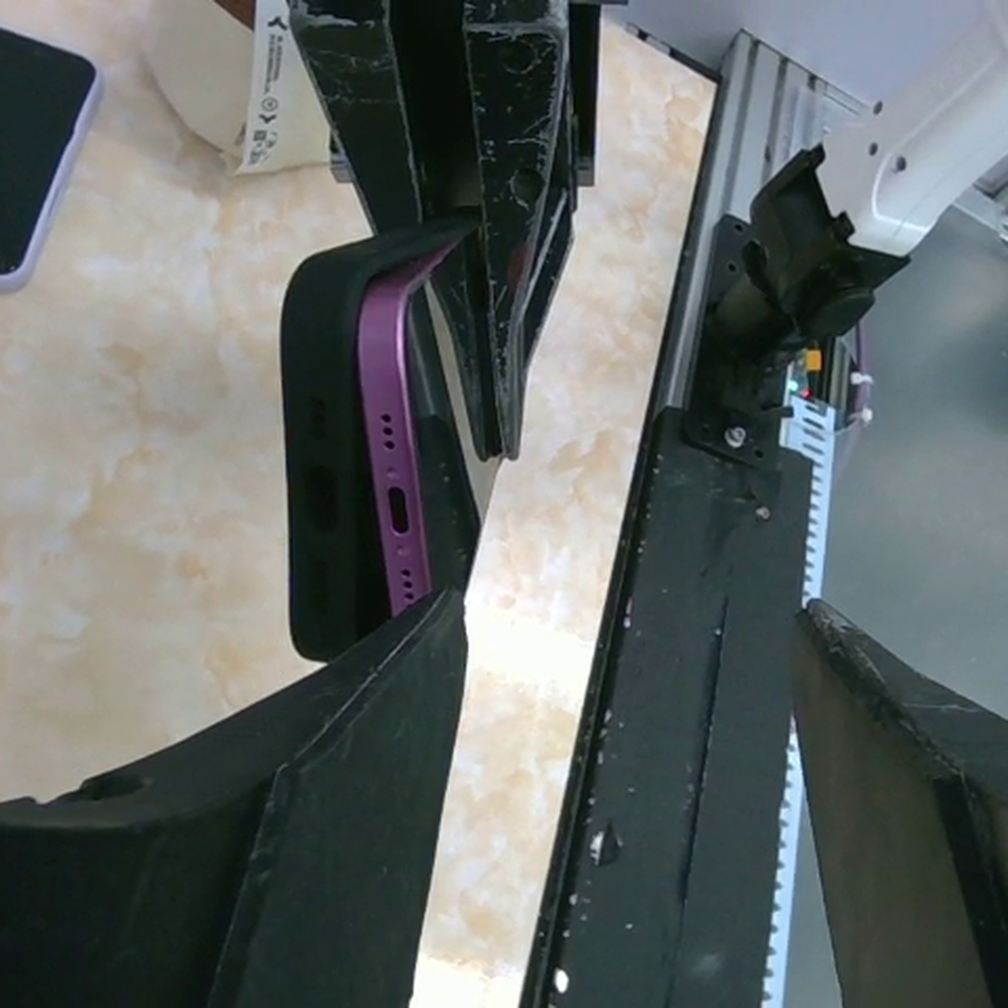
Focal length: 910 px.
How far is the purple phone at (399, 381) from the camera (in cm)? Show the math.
Actual span ≈ 5.5 cm
Edge pixels: (386, 582), (407, 263)
Span in pixels = √((407 − 386)² + (582 − 263)²) = 320 px
Depth = focal length × actual span ÷ span in pixels = 910 × 5.5 ÷ 320 = 15.6 cm
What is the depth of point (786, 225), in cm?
51.7
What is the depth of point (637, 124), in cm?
67.6
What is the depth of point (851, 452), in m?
0.643
